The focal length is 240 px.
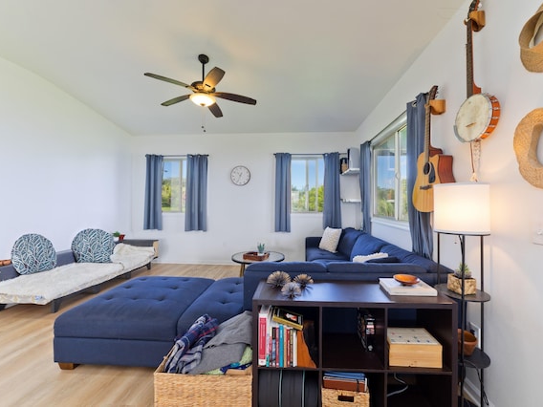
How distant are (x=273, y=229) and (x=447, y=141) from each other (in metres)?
3.40

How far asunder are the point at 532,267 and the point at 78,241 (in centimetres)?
499

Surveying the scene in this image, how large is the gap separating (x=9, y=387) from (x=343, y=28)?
3672 millimetres

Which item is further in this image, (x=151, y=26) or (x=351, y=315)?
(x=151, y=26)

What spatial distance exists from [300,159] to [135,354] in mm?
3934

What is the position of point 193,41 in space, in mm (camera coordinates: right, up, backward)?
(-795, 1679, -2583)

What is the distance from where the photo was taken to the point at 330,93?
10.8 feet

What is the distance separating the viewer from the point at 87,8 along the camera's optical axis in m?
2.33

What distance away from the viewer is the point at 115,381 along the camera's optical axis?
67.2 inches

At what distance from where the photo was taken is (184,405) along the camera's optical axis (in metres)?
1.31

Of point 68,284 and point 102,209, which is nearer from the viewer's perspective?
point 68,284

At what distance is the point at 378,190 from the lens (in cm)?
363

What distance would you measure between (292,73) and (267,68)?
0.99 ft

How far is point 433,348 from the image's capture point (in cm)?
119

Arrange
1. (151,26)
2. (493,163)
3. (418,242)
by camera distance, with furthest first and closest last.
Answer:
(151,26), (418,242), (493,163)

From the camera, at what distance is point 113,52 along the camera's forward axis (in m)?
2.90

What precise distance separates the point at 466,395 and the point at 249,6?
3255 millimetres

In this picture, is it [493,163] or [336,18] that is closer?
[493,163]

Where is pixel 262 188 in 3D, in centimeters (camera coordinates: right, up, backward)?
(-16, 29, -480)

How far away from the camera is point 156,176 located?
503 cm

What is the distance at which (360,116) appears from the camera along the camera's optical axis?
12.7 feet

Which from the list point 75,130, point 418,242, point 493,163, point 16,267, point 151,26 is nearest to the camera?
point 493,163

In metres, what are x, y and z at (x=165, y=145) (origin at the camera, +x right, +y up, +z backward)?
(-2.12, 1.17, -5.09)
